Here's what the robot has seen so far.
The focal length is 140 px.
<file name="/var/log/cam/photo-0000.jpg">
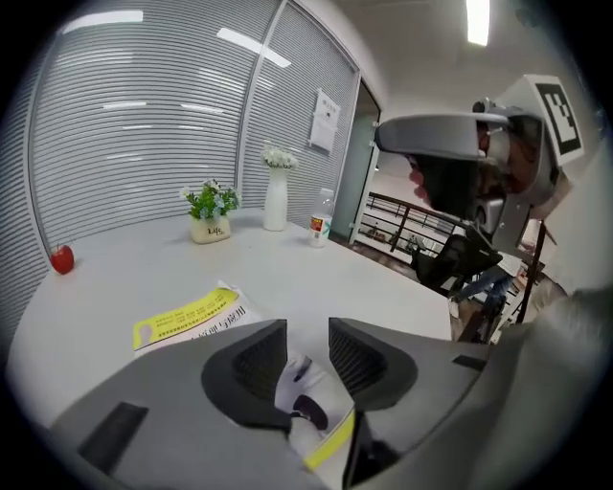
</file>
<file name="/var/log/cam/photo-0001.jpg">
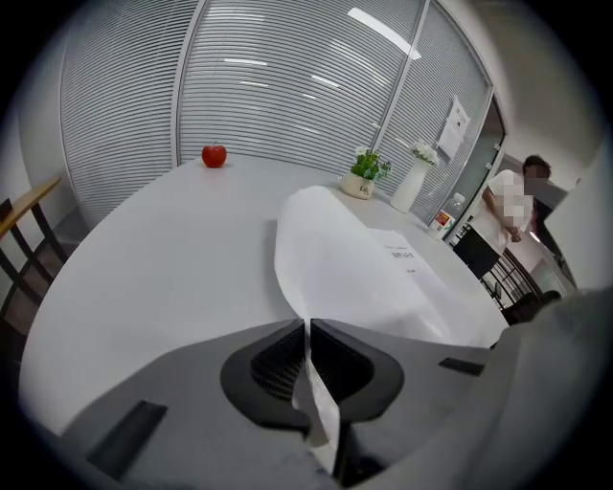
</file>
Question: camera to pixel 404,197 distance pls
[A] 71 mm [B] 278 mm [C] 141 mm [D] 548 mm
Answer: D

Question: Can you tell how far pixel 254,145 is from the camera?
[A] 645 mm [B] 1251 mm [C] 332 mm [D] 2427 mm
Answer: A

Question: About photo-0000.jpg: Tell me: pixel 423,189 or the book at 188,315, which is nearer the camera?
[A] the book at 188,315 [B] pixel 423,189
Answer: B

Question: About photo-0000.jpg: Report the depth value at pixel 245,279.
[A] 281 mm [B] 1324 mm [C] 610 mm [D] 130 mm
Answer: A

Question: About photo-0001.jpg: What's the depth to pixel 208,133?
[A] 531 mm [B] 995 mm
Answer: A

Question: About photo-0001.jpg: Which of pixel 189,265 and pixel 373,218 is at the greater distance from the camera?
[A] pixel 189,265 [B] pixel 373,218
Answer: B

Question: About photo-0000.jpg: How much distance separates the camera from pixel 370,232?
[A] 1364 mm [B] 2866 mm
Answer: B

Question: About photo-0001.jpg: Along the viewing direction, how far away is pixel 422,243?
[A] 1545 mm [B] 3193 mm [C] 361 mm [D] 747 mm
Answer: C

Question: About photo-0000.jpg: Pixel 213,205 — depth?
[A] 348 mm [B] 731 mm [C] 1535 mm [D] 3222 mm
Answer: A

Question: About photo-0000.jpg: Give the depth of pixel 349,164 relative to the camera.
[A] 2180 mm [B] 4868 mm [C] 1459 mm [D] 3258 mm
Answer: A

